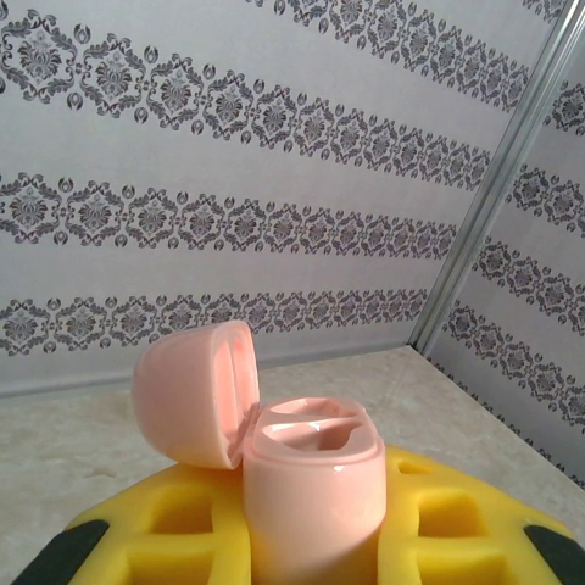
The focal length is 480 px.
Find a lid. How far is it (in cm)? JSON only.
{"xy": [195, 386], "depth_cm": 6.7}
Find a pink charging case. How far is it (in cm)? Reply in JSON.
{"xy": [288, 486], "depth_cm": 6.0}
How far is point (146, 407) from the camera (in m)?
0.070
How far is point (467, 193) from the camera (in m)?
0.827
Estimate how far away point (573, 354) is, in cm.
75.1
